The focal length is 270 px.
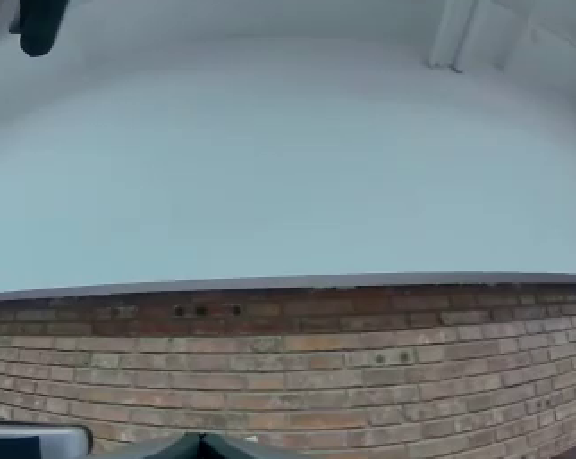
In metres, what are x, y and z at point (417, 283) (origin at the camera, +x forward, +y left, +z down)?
(0.900, -0.435, 0.158)

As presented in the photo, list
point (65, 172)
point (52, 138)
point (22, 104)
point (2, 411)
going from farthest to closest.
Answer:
1. point (22, 104)
2. point (52, 138)
3. point (65, 172)
4. point (2, 411)

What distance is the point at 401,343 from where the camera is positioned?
0.848 m

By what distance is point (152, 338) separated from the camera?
75.0 centimetres

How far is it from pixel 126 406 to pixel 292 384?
54.1cm

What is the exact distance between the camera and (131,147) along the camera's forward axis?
1.049 m

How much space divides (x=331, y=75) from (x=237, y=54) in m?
0.557

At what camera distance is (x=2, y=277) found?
661mm

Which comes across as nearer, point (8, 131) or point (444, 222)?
point (444, 222)

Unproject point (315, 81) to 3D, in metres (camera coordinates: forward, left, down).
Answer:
(1.392, -0.164, -0.745)

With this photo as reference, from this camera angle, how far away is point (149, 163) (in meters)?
0.996

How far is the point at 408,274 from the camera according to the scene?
2.783 ft

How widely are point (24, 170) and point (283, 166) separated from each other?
1.271 m

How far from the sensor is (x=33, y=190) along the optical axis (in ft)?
2.969

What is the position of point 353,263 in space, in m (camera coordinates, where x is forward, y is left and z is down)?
(0.828, -0.195, 0.096)

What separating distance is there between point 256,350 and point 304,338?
6.25 inches

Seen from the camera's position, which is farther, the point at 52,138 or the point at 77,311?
the point at 52,138

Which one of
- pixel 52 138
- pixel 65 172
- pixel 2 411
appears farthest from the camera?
pixel 52 138

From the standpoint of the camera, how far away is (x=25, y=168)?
0.983 m

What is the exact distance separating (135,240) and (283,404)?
2.335 ft

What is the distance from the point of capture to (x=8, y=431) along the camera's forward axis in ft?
0.230

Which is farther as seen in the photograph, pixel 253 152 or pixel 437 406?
pixel 253 152

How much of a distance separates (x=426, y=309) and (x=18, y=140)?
220.4cm
